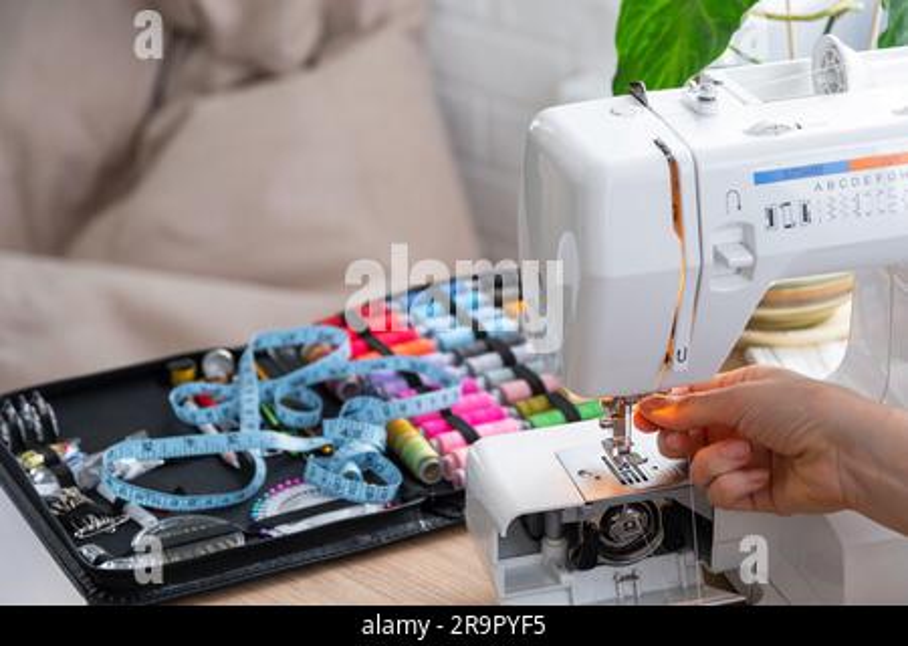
Judging from the image, the pink thread spool located at [467, 418] is about six centimetres long.
The distance from the camera to the green thread spool located at [559, 416] is one hundred eighty-four centimetres.
